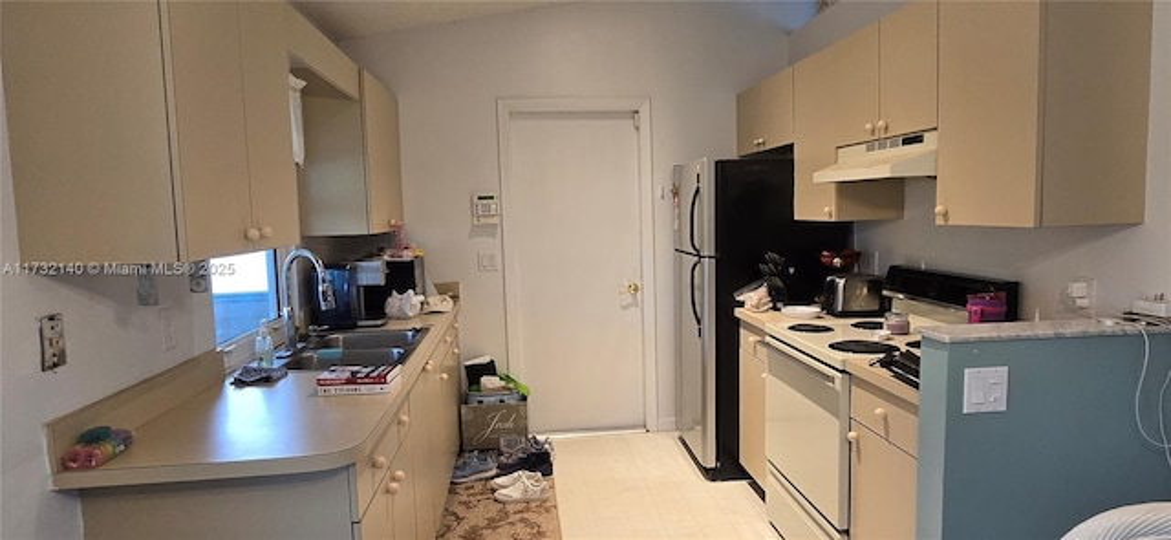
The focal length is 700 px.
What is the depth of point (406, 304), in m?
3.319
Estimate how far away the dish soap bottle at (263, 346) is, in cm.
246.9
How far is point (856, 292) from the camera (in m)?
3.084
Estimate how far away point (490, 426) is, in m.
3.832
